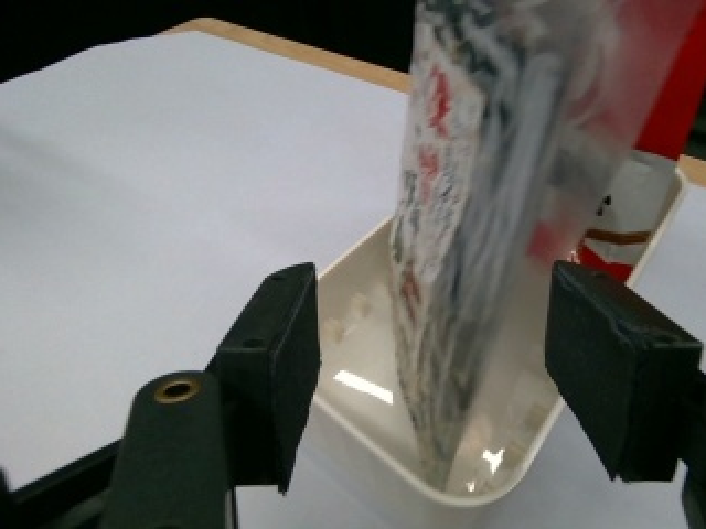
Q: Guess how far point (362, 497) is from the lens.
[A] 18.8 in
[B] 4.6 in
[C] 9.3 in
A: [C] 9.3 in
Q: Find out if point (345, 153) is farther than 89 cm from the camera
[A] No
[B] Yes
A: [A] No
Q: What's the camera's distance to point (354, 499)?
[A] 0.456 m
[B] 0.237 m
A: [B] 0.237 m
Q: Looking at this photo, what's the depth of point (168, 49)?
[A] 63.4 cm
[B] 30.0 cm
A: [A] 63.4 cm
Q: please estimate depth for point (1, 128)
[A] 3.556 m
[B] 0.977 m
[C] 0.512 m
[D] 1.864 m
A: [C] 0.512 m
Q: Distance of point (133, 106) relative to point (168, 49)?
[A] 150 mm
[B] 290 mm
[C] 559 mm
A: [A] 150 mm
